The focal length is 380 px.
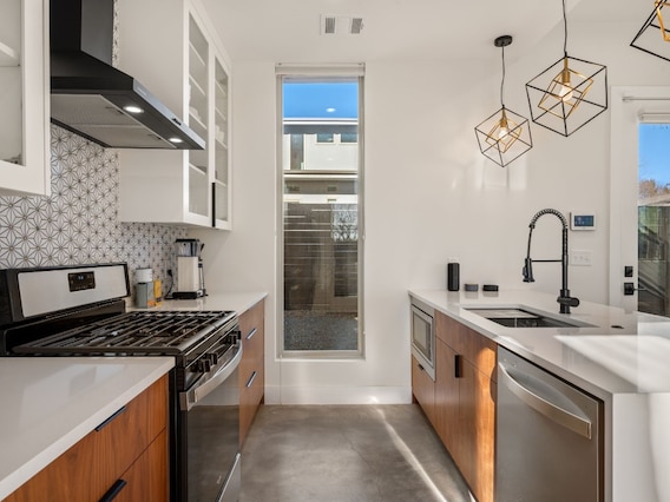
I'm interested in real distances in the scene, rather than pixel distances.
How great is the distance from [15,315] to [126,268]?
760 mm

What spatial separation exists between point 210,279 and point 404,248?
155 centimetres

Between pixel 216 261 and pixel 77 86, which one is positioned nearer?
pixel 77 86

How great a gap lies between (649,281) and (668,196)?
25.9 inches

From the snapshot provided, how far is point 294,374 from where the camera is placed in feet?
9.83

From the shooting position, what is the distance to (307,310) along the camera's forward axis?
3153 millimetres

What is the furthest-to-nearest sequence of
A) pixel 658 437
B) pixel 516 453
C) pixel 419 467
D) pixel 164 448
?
pixel 419 467 → pixel 516 453 → pixel 164 448 → pixel 658 437

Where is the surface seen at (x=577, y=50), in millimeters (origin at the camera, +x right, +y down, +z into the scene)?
(1873, -1557, 2986)

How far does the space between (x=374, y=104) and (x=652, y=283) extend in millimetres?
2547

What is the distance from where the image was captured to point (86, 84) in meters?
1.24

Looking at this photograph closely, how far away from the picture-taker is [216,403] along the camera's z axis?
1493 millimetres

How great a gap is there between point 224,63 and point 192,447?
2556mm

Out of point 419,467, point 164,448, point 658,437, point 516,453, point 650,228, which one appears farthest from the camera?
point 650,228

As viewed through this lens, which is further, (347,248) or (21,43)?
(347,248)

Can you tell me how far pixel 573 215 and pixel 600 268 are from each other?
18.0 inches

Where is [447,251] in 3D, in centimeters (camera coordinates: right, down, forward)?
(88, 0, 302)

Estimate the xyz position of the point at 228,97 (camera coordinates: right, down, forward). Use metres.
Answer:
(-0.82, -1.18, 2.92)

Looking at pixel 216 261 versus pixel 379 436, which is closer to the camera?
pixel 379 436

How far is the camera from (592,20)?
2.92 m

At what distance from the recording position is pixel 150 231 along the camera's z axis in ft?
8.05

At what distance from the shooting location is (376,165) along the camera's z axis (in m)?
3.01

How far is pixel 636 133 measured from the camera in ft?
9.70

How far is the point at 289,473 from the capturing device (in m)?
2.07
